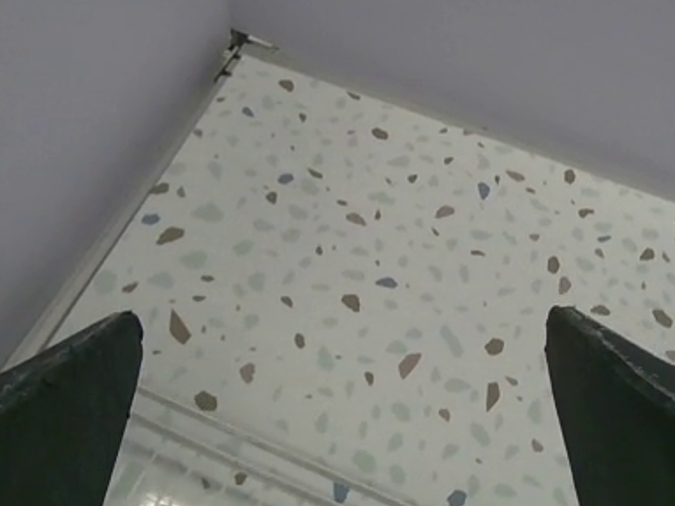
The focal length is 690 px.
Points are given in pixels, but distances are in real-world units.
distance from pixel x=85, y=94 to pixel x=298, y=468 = 333mm
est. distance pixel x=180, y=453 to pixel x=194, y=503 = 37mm
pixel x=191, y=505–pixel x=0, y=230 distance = 241mm
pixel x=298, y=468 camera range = 526mm
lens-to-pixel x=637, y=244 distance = 676mm
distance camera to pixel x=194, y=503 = 506mm
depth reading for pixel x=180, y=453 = 523mm
